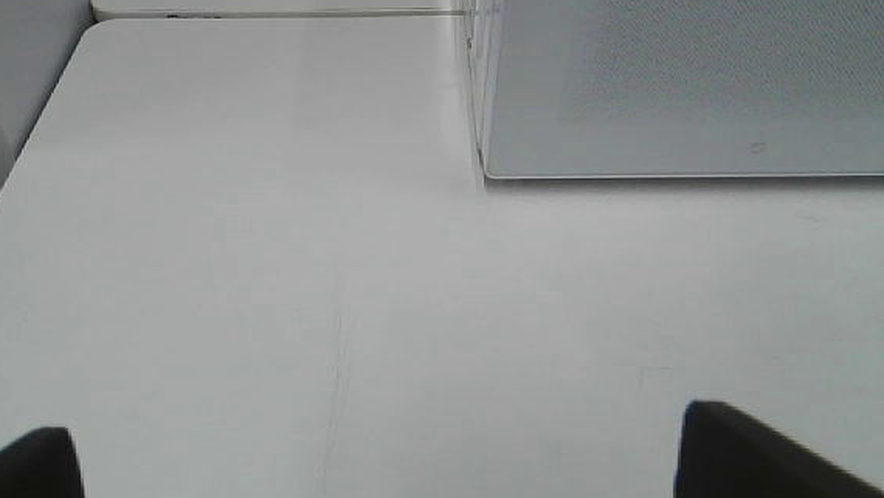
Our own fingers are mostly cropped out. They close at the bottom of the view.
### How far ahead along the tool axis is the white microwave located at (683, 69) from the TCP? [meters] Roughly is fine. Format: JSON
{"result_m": 0.38}

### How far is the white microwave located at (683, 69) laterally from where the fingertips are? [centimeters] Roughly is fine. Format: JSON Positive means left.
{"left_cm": -19}

